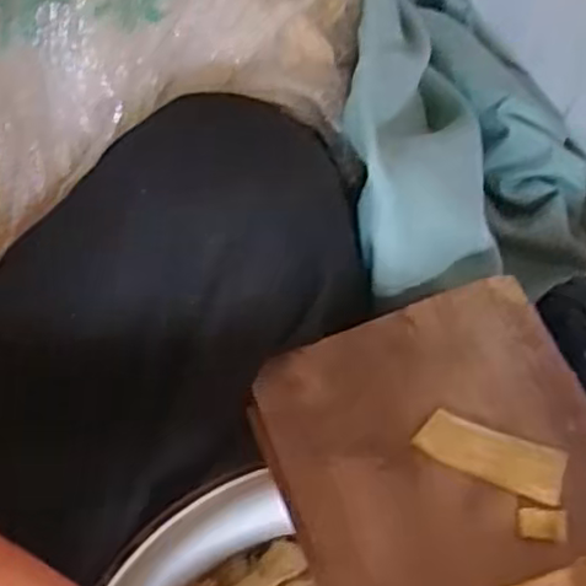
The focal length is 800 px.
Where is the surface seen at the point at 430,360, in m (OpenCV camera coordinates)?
(0.071, 0.035, 0.425)

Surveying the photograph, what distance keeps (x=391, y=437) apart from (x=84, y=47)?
0.832 feet

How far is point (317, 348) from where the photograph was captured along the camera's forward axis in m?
0.426

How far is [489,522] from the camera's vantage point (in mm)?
400

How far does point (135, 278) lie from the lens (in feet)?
1.266

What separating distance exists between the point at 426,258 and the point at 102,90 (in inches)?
7.74

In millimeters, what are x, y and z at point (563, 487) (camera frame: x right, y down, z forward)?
(131, 95, 403)

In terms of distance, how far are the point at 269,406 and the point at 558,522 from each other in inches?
5.87

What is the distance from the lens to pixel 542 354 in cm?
44.3

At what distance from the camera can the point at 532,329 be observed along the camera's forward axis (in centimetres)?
44.7

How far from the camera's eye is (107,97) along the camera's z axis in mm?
400

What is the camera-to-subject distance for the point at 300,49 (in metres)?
0.438

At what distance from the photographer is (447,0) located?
29.53 inches

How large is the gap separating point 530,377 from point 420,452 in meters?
0.074

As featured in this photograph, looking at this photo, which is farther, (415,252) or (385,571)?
(415,252)

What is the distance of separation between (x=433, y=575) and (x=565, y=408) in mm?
113

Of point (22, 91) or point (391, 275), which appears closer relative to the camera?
point (22, 91)

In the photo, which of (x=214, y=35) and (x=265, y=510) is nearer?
(x=214, y=35)

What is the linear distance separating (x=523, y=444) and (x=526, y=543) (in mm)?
48

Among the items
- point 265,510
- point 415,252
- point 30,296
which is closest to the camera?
point 30,296

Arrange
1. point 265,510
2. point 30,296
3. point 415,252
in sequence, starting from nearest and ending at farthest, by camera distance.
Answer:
point 30,296
point 415,252
point 265,510

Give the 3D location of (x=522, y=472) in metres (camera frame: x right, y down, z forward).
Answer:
(0.112, 0.088, 0.406)

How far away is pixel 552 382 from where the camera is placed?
0.436 meters
